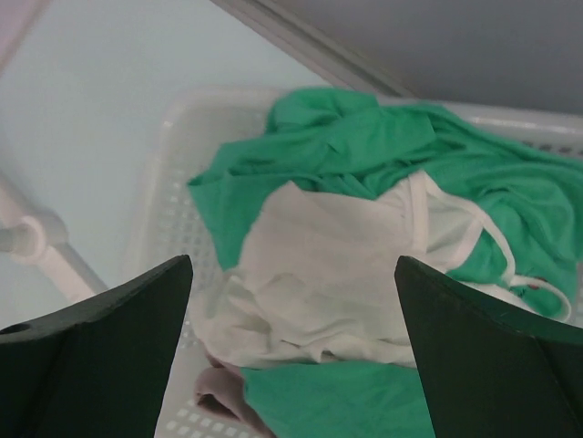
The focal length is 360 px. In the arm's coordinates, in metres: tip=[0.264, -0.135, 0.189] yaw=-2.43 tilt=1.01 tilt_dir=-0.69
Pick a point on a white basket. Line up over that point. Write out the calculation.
White basket: pixel (209, 118)
Spot straight below the gripper: (322, 260)
Error right in the image ≈ -0.087 m
Error up in the image ≈ 0.104 m
Image right, in the arm's axes = (cos(yaw), sin(yaw)) = (cos(-2.43), sin(-2.43)) = (-0.757, -0.653)
Image up, in the arm's axes = (-sin(yaw), cos(yaw)) = (0.653, -0.757)
Move = error right * image right + error up * image up = -0.087 * (-0.757, -0.653) + 0.104 * (0.653, -0.757) = (0.134, -0.022) m
New position = tip + move = (0.264, -0.135) + (0.134, -0.022) = (0.398, -0.157) m
Distance to move = sqrt(0.134^2 + (-0.022)^2) = 0.136 m
Lined up to begin with (within 0.02 m)? 0.136 >= 0.02, so no
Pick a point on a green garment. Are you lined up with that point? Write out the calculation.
Green garment: pixel (331, 140)
Spot straight below the gripper: (322, 260)
Error right in the image ≈ 0.010 m
Error up in the image ≈ 0.065 m
Image right, in the arm's axes = (cos(yaw), sin(yaw)) = (cos(-2.43), sin(-2.43)) = (-0.757, -0.653)
Image up, in the arm's axes = (-sin(yaw), cos(yaw)) = (0.653, -0.757)
Move = error right * image right + error up * image up = 0.010 * (-0.757, -0.653) + 0.065 * (0.653, -0.757) = (0.035, -0.056) m
New position = tip + move = (0.264, -0.135) + (0.035, -0.056) = (0.299, -0.191) m
Distance to move = sqrt(0.035^2 + (-0.056)^2) = 0.066 m
Lined up (within 0.02 m)? 0.066 >= 0.02, so no
